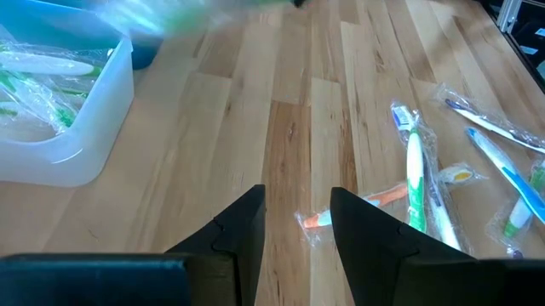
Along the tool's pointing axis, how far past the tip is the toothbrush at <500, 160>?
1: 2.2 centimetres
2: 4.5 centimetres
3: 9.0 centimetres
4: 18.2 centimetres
4
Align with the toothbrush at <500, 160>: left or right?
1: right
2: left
1
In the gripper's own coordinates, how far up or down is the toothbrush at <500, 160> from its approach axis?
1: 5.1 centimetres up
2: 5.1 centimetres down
2
